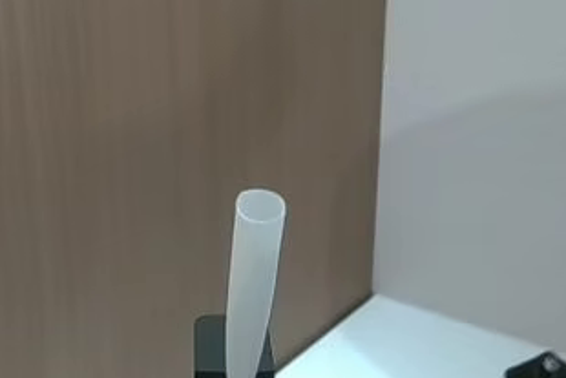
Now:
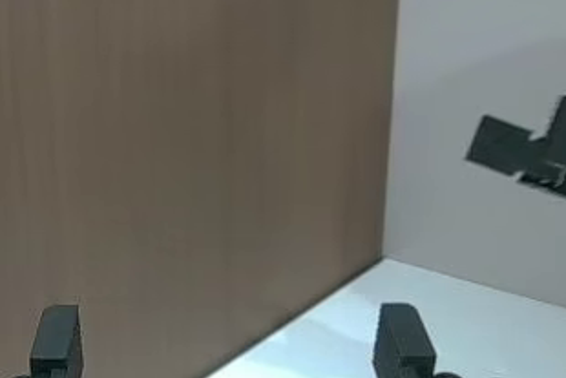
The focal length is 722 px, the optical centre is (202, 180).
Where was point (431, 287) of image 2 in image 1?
[418, 325]
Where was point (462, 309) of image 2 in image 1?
[449, 350]
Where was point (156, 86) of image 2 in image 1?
[137, 169]
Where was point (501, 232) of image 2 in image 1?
[487, 273]
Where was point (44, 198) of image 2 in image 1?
[28, 290]
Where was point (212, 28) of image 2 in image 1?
[193, 104]
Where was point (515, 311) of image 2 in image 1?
[501, 351]
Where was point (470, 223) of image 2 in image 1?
[457, 263]
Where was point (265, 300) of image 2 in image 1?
hidden
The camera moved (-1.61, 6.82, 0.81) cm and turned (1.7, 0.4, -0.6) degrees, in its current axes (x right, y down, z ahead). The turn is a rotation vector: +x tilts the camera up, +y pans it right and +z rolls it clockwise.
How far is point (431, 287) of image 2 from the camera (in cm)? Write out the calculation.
Match in image 1: (418, 325)
Lens distortion: small
Corrected for the turn = (418, 325) rotated by (-1.7, -0.4, 0.6) degrees = (412, 349)
Parallax in y = 349 - 287 = 62 px
Pixels from centre = 349 - 180 = 169 px
Depth = (focal length * move down - pixels from centre * move ahead) / parallax = (722 * 6.82 - 169 * 0.81) / 62 = (4924.04 - 136.89) / 62 = 4787.15 / 62 = 77.2 cm
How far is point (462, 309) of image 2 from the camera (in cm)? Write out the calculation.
Match in image 1: (449, 350)
Lens distortion: small
Corrected for the turn = (449, 350) rotated by (-1.7, -0.4, 0.6) degrees = (443, 375)
Parallax in y = 375 - 309 = 66 px
Pixels from centre = 375 - 180 = 195 px
Depth = (focal length * move down - pixels from centre * move ahead) / parallax = (722 * 6.82 - 195 * 0.81) / 66 = (4924.04 - 157.95) / 66 = 4766.09 / 66 = 72.2 cm
